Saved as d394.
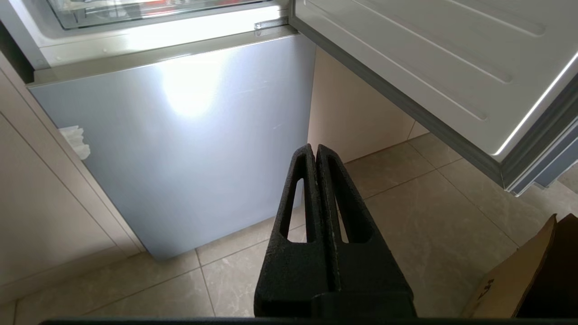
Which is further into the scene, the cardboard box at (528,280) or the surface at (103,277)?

Between the cardboard box at (528,280) and the surface at (103,277), the more distant from the lens is the surface at (103,277).

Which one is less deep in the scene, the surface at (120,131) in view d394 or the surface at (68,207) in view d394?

Of the surface at (120,131) in view d394 and the surface at (68,207) in view d394, nearest the camera position is the surface at (120,131) in view d394.

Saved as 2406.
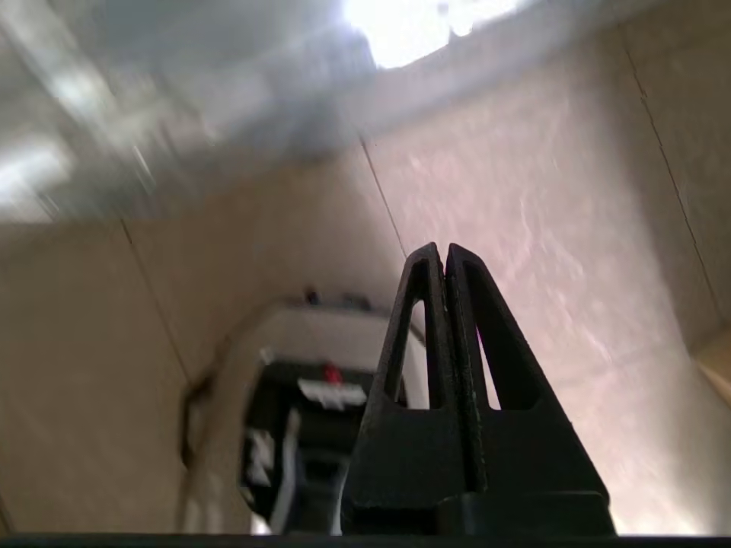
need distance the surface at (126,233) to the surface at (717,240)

distance from the surface at (126,233) to the surface at (717,240) is roughly 1.351m

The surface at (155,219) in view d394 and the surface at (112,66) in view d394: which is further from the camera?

Comparing the surface at (155,219) in view d394 with the surface at (112,66) in view d394, the object at greater depth is the surface at (155,219) in view d394.

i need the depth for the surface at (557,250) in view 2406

The depth of the surface at (557,250) in view 2406 is 1.078m.

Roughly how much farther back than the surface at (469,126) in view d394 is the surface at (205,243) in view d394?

From the camera, the surface at (205,243) in view d394 is more distant than the surface at (469,126) in view d394 by 0.731m.

